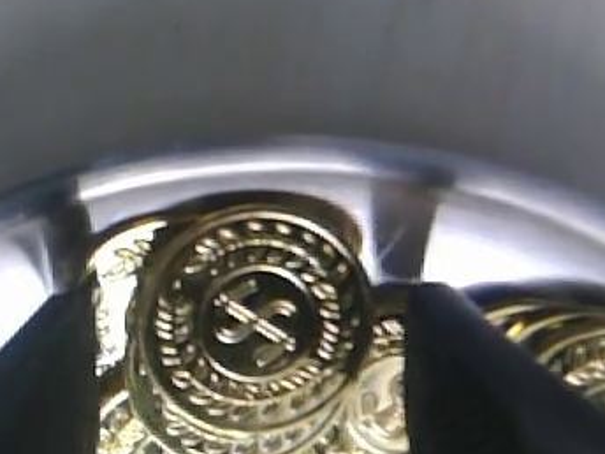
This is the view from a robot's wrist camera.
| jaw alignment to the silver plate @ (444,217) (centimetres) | 3 right, 1 up |
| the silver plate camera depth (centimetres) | 13 |
